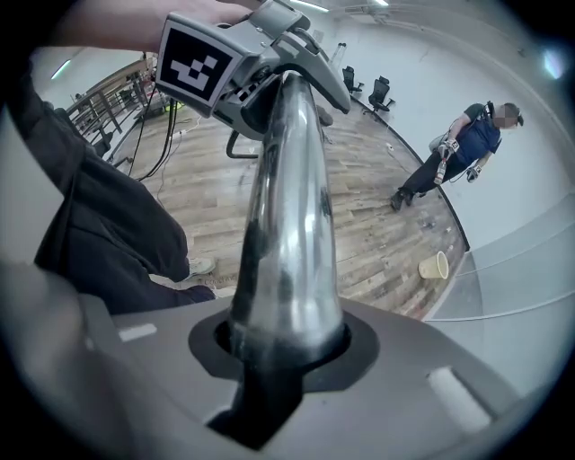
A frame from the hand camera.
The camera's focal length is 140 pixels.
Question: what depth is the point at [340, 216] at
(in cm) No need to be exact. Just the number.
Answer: 112

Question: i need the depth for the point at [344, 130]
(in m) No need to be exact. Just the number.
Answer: 1.89

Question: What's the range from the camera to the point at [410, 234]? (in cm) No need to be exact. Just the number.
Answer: 121

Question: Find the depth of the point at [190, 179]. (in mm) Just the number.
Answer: 1033

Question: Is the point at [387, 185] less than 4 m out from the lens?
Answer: yes

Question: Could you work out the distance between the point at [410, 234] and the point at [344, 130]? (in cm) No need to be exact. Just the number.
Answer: 184

